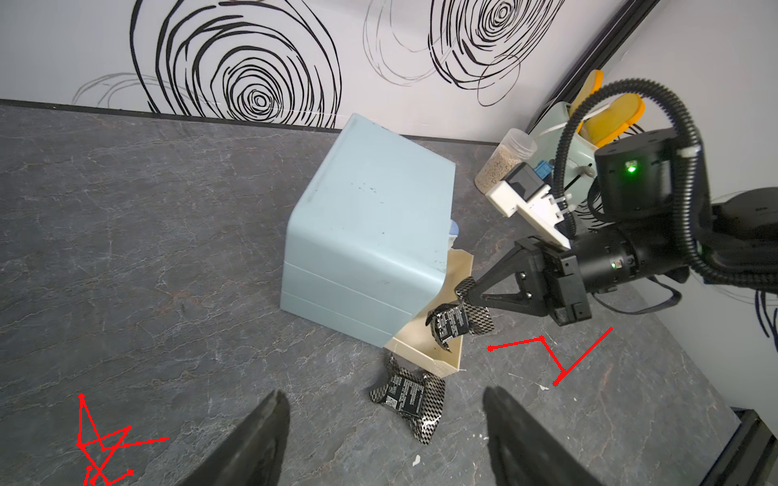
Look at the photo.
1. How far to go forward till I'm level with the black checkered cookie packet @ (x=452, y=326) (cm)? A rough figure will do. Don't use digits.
Seventeen centimetres.
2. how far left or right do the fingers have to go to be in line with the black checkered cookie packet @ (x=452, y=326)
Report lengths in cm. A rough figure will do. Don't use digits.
Right: seven centimetres.
